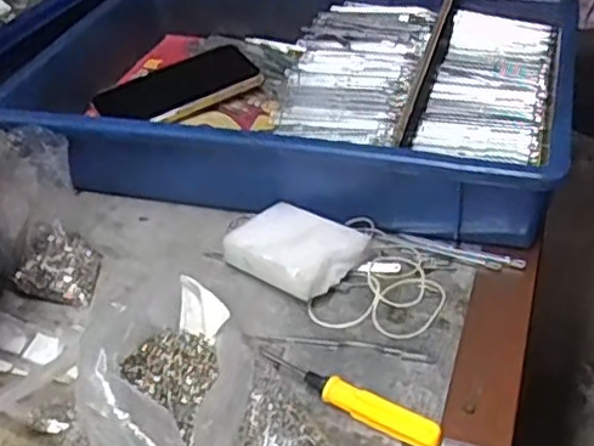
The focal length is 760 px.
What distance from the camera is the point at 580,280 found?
1.27 metres

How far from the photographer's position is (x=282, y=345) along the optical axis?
0.47 m

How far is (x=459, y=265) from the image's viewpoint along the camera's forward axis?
0.51m

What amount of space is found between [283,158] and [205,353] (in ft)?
0.47

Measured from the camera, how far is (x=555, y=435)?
1.09 meters

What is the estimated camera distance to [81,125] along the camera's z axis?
53.8cm

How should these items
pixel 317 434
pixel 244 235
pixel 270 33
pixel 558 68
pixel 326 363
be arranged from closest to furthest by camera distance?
pixel 317 434 → pixel 326 363 → pixel 244 235 → pixel 558 68 → pixel 270 33

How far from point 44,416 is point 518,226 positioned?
31.4 centimetres

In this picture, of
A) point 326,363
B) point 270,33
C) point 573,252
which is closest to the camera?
point 326,363

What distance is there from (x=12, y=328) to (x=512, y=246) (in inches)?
13.05

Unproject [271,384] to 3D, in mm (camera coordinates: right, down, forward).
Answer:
(-14, 91, 434)

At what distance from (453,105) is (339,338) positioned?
0.685 ft

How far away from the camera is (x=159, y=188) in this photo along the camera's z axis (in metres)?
0.58

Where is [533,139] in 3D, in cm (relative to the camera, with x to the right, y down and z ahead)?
(16.6, -5.9, 52.4)

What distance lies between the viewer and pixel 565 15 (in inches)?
25.19

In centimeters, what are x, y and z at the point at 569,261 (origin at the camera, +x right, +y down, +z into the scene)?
(46.8, 6.7, 128.6)

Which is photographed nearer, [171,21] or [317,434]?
[317,434]

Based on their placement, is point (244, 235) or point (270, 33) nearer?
point (244, 235)

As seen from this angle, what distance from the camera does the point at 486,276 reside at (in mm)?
502

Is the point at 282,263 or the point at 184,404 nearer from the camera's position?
the point at 184,404

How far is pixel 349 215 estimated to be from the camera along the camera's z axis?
54.3 centimetres

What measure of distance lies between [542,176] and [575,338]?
2.782ft

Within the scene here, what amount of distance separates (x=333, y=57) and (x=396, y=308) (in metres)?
0.24
